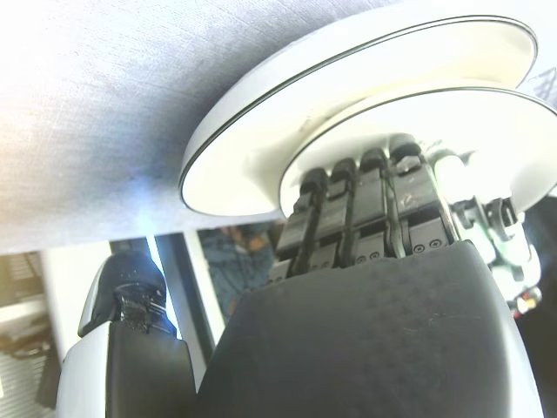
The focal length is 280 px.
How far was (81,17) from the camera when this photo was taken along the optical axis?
0.283 ft

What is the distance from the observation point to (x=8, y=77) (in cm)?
9.4
